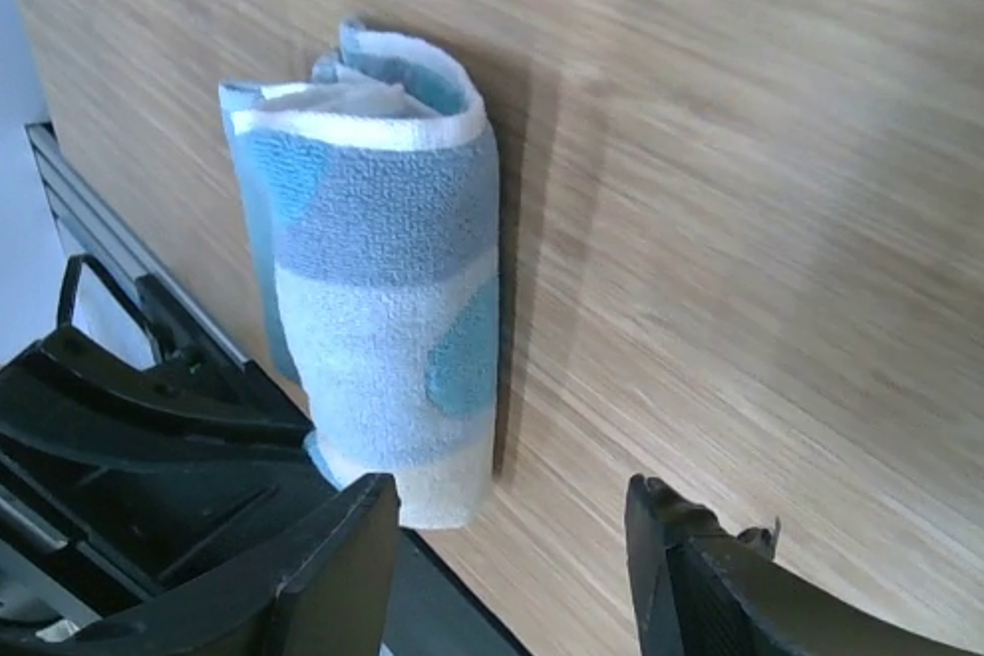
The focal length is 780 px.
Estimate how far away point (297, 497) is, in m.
0.257
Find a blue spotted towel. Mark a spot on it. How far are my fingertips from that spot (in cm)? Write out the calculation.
Where the fingertips would meet: at (509, 491), depth ≈ 14.9 cm
Blue spotted towel: at (368, 160), depth ≈ 17.3 cm
Ahead = object depth - fingertip depth = 17.3 - 14.9 = 2.4 cm
Right of the fingertips ≈ -3.2 cm
Down from the fingertips ≈ -7.1 cm
Straight-line distance = √(ahead² + right² + down²) = √(2.4² + (-3.2)² + (-7.1)²) = 8.1 cm
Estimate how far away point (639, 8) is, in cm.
15.3
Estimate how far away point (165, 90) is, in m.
0.356
